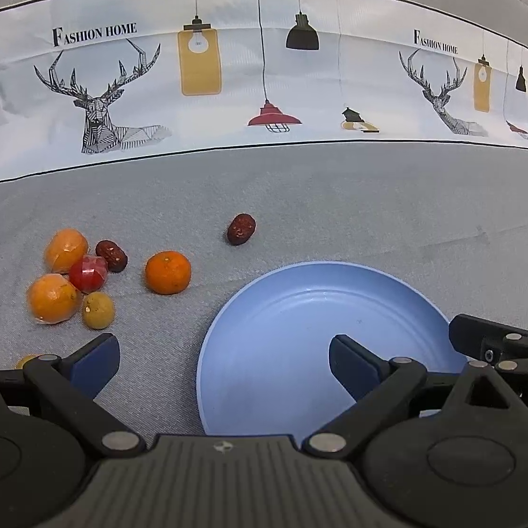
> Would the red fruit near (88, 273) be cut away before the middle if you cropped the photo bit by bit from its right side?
No.
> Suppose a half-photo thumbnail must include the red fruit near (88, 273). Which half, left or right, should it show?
Left.
